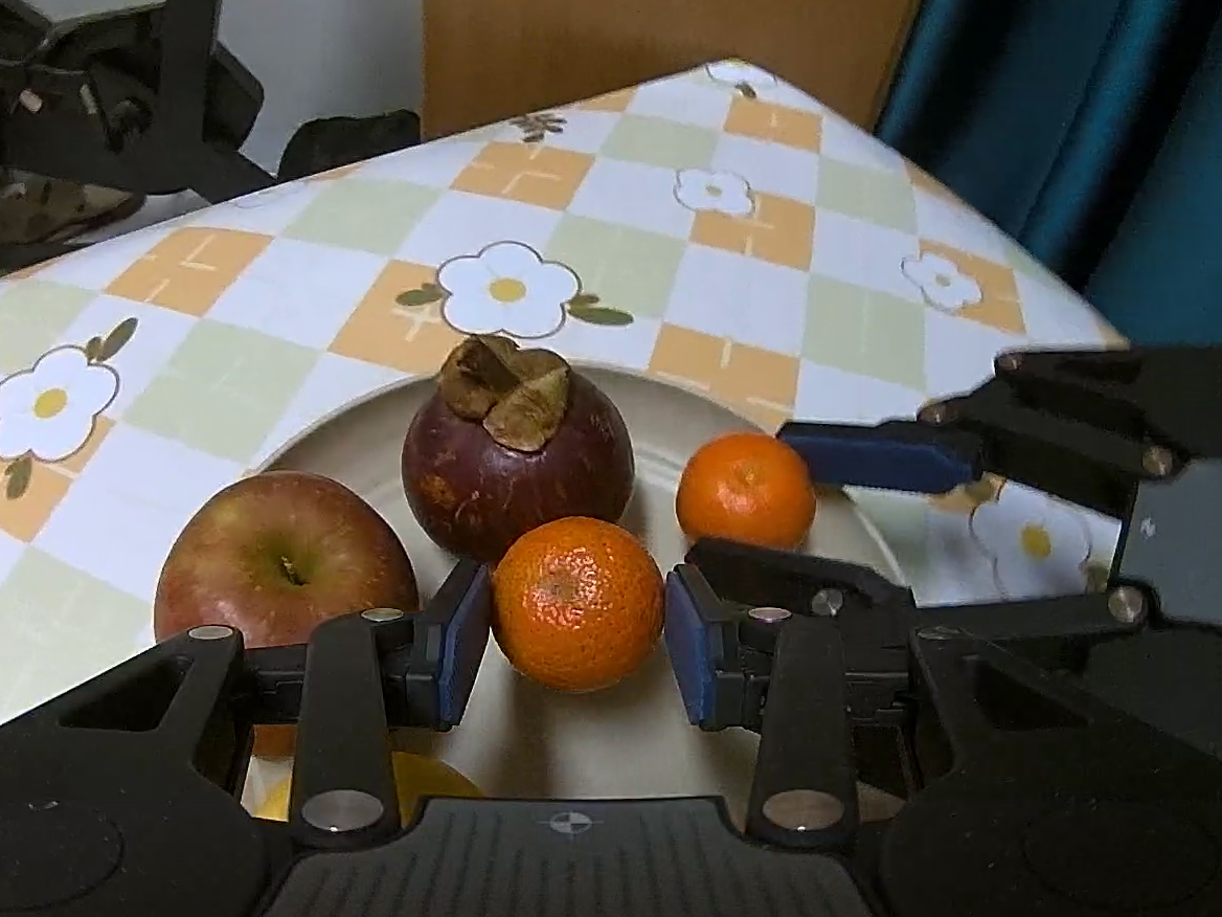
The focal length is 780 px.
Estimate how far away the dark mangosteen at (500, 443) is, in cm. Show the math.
Actual span ≈ 5.6 cm
Opposite edges: (401, 478), (613, 405)
Apparent span = sqrt((613 - 401)^2 + (478 - 405)^2) = 224 px
Depth = focal length * actual span / apparent span = 780 * 5.6 / 224 = 19.5 cm
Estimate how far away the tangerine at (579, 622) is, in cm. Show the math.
Actual span ≈ 3.4 cm
Opposite edges: (574, 517), (583, 691)
Apparent span = sqrt((583 - 574)^2 + (691 - 517)^2) = 174 px
Depth = focal length * actual span / apparent span = 780 * 3.4 / 174 = 15.2 cm
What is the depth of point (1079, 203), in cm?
41.5
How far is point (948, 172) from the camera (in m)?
0.513
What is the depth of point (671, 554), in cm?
21.7
